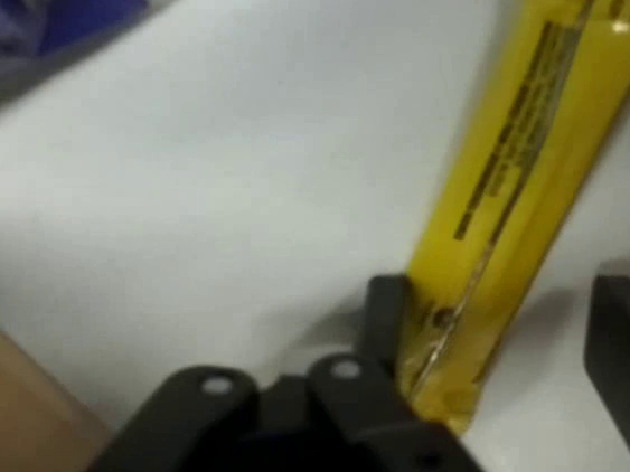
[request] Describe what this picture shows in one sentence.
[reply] A black gripper is positioned around the lower end of a long yellow packet with dark printing, which lies over a whitish surface, with something blue-purple in the top left corner and something tan in the bottom left.
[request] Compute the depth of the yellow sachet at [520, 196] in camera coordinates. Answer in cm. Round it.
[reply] 15
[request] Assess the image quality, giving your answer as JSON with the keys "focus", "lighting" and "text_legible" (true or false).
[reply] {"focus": "soft and blurry overall", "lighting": "moderate, with soft shadows on the pale surface", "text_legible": false}
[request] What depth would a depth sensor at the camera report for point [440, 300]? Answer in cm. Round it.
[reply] 16
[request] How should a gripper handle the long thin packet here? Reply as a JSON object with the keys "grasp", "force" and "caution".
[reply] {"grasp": "close the fingers on the two long sides of the packet", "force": "gentle", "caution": "the wrapper looks thin and flexible, so avoid squeezing hard enough to crush or tear it"}
